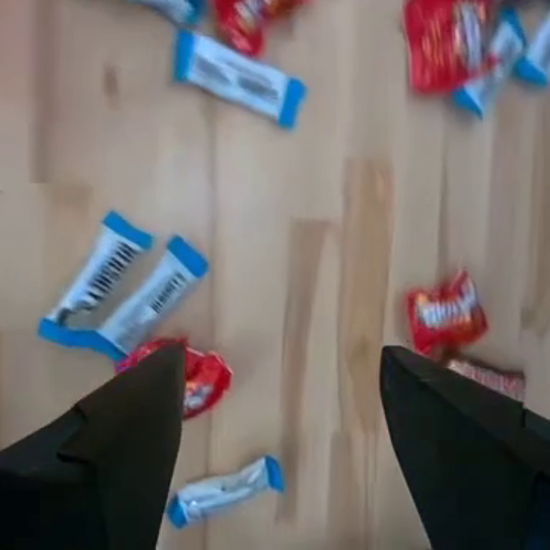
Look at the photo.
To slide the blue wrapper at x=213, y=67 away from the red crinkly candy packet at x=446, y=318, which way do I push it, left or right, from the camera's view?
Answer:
left
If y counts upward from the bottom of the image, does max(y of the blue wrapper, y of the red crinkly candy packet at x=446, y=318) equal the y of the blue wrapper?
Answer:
yes
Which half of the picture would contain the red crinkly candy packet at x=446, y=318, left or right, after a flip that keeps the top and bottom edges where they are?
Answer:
left
